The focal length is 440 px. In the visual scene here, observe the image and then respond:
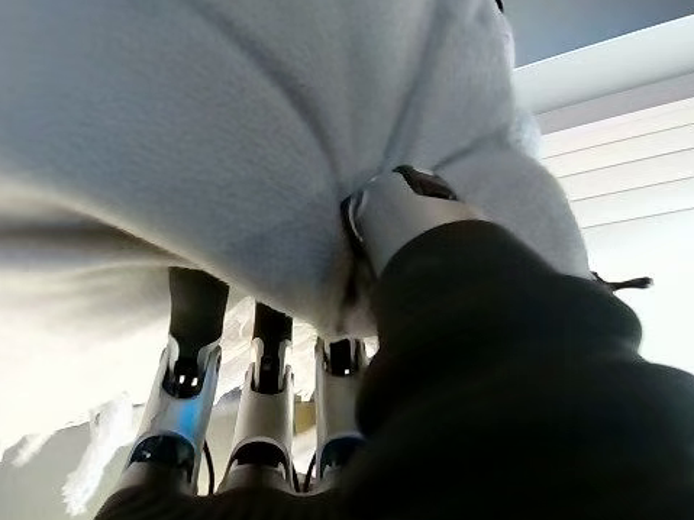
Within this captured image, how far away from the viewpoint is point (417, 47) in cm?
9.8

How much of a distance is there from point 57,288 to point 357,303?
0.06 m

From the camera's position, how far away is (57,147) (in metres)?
0.07

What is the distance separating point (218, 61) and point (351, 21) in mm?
29

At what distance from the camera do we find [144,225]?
73mm

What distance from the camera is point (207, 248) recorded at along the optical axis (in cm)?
7.8

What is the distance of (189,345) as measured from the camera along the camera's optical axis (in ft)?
0.35

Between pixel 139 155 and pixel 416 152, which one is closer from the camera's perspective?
pixel 139 155

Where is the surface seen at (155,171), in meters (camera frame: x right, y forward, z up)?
(-0.032, 0.071, 0.015)

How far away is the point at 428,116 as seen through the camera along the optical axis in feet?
0.34

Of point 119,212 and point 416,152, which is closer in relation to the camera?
point 119,212

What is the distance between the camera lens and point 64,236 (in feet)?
0.25

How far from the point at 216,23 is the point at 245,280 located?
1.77 inches

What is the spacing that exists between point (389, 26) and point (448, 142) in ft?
0.10

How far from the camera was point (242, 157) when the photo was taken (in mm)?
77

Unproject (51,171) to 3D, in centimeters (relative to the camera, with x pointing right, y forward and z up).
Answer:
(-4.6, 6.6, 1.4)

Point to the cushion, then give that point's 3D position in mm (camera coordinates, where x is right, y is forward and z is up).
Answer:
[134, 90], at (-34, 68, 27)
